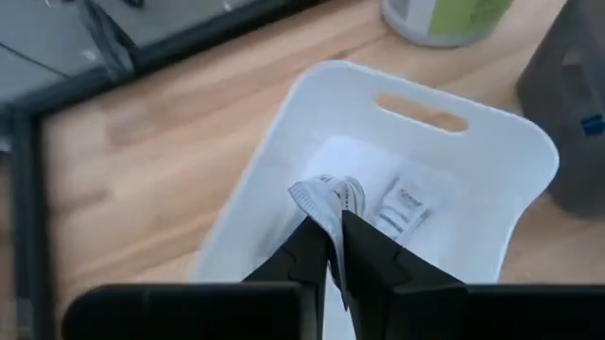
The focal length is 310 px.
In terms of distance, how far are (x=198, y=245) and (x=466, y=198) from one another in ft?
0.655

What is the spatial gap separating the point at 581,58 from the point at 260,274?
21.0 centimetres

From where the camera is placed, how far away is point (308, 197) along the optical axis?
10.0 centimetres

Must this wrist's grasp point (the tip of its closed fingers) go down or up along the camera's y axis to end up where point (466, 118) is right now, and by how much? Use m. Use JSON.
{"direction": "up", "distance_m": 0.049}

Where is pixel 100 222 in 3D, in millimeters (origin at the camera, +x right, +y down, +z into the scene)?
(-170, 41, 253)

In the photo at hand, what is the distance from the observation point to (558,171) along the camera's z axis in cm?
20.4

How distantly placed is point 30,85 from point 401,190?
1.161ft

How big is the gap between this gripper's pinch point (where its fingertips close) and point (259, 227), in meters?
0.103

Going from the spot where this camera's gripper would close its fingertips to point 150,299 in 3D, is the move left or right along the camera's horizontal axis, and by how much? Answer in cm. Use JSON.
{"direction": "left", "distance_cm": 2.8}

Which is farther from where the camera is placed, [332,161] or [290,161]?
[332,161]

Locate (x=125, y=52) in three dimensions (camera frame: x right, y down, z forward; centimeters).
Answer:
(-16.7, -11.2, 28.2)

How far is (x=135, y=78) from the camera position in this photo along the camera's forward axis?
29.3 centimetres

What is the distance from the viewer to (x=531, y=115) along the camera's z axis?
226 mm

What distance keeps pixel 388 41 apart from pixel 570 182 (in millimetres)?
177

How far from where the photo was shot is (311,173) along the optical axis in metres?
0.234

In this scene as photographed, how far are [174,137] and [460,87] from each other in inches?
9.81

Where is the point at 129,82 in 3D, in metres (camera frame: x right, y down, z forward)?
(-0.171, -0.088, 0.295)

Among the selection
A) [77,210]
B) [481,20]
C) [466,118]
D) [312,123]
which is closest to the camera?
[466,118]

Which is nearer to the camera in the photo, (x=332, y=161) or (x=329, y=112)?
(x=329, y=112)

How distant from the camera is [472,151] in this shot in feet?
0.623

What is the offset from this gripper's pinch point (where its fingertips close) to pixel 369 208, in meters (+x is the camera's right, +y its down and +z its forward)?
(0.036, 0.006, 0.110)

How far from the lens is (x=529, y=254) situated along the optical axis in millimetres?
205

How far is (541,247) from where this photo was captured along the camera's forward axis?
0.205 meters

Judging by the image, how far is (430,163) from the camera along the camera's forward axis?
220mm

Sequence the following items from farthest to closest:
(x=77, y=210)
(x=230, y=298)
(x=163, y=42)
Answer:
1. (x=163, y=42)
2. (x=77, y=210)
3. (x=230, y=298)

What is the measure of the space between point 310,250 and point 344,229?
1.9cm

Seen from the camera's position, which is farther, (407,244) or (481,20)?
(481,20)
